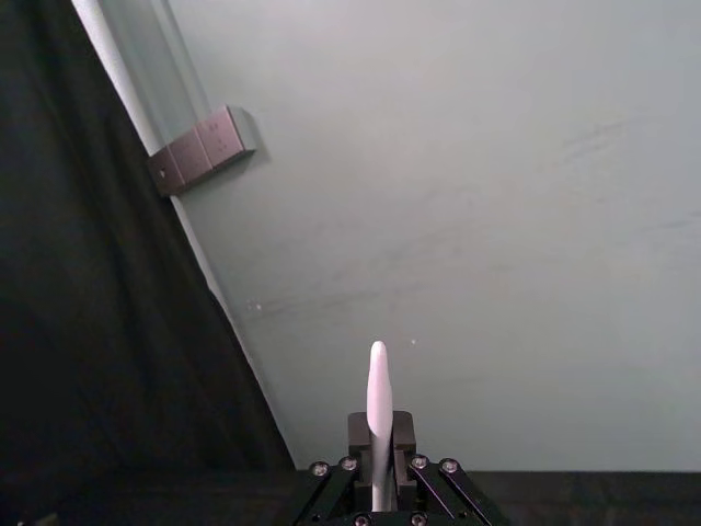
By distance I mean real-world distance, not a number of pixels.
> The point at (661, 490) and the point at (264, 172): distance?
Straight line: 0.741m.
> Identify whichever of the point at (632, 151) and the point at (661, 490) lies farther from the camera.
The point at (632, 151), it's more distant.
> Estimate how far from the lens the point at (403, 205) is.
Approximately 0.733m.
